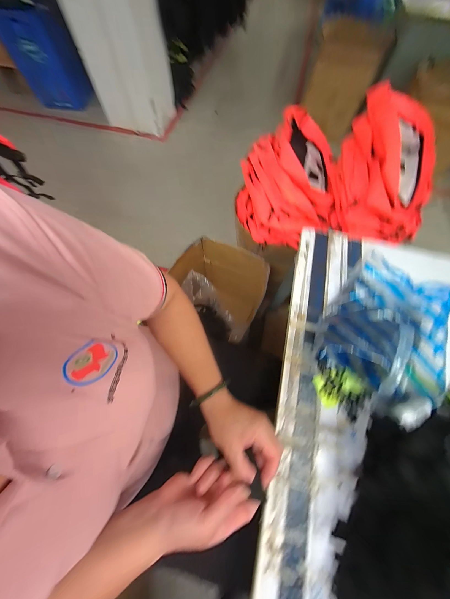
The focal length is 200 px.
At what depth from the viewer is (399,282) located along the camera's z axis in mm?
430

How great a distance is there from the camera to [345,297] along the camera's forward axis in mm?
473

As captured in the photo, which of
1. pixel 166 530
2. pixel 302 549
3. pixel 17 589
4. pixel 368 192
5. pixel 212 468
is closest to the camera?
pixel 17 589

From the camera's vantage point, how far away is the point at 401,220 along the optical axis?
0.70m

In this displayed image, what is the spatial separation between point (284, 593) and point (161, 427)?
308 mm

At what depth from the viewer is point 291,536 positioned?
33.5 cm

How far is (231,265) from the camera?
113.9 cm

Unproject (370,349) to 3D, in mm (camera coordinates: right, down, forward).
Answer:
(280, 97, 390)

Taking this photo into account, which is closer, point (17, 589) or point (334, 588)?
point (17, 589)

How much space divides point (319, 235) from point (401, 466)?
53.3 centimetres

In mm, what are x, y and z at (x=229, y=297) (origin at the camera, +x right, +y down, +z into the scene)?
(27, -13, 1271)

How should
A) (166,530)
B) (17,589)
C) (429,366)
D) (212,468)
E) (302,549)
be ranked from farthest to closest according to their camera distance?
(429,366)
(302,549)
(212,468)
(166,530)
(17,589)

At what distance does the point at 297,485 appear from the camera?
0.35 m

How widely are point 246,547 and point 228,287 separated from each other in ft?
3.30

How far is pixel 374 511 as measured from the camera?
29.7cm

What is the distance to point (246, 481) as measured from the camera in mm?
258

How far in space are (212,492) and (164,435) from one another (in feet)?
0.41

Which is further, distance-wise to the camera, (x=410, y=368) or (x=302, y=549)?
(x=410, y=368)

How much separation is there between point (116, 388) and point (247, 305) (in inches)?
42.75

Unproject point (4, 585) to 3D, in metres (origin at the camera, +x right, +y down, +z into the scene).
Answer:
(-0.156, 0.202, 0.144)

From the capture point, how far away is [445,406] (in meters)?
0.41

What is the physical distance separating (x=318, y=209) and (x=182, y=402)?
2.588 feet
